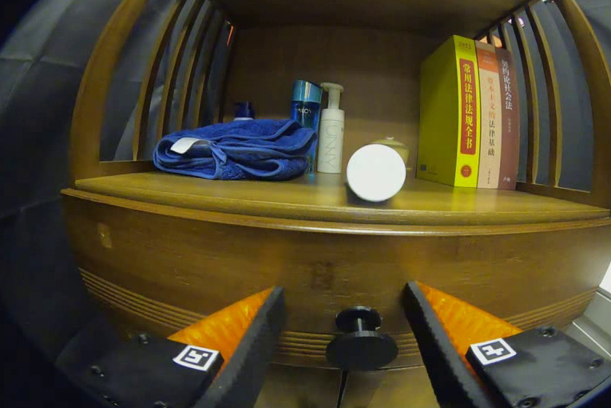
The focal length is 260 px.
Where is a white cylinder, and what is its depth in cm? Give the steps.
Position in the image: (376, 173)
Edge pixels: (347, 172), (405, 172)
Size in pixels = 405 − 347 = 58 px
Real size ≈ 4.0 cm
Distance from the camera = focal length × real size ÷ size in pixels = 260 × 4.0 ÷ 58 = 17.9 cm
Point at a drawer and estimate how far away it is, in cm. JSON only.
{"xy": [336, 265], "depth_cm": 14.9}
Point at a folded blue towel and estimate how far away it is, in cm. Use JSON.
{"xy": [236, 150], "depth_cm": 25.8}
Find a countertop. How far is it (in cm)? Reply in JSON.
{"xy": [272, 198], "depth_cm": 17.5}
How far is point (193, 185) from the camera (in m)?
0.21
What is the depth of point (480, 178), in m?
0.36
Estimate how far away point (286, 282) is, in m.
0.15
